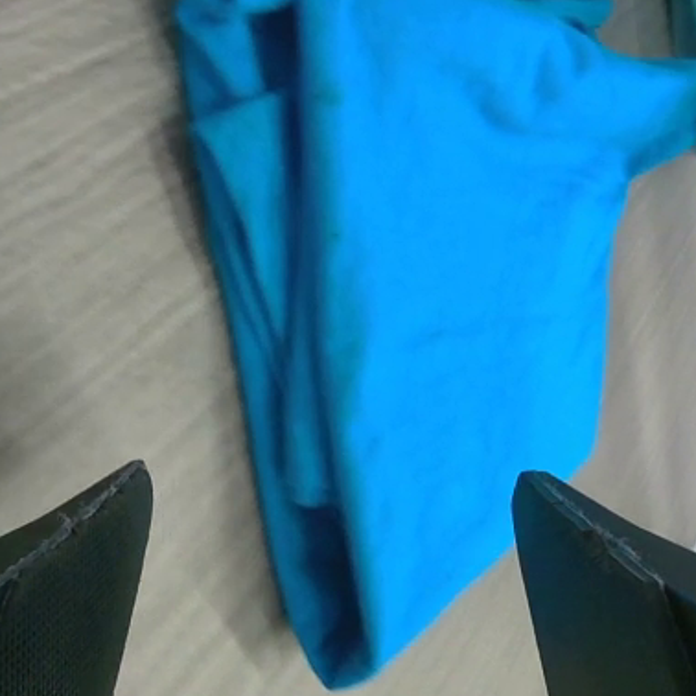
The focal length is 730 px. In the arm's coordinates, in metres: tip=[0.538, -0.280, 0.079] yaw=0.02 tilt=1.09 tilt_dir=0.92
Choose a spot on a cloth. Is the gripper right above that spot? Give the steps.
Cloth: at (422, 140)
Going straight down, the gripper lands at: (168, 441)
Offset right in the picture ≈ 0.063 m
Offset up in the picture ≈ 0.081 m
Picture right, in the arm's axes = (cos(yaw), sin(yaw)) = (cos(0.02), sin(0.02)) = (1.000, 0.020)
Picture up, in the arm's axes = (-sin(yaw), cos(yaw)) = (-0.020, 1.000)
Move = offset right · picture right + offset up · picture up = 0.063 · (1.000, 0.020) + 0.081 · (-0.020, 1.000) = (0.061, 0.082) m
Goal = tip + move = (0.538, -0.280) + (0.061, 0.082) = (0.599, -0.198) m
Length of the move = √(0.061² + 0.082²) = 0.102 m
Lined up (within 0.02 m)? 0.102 ≥ 0.02, so no
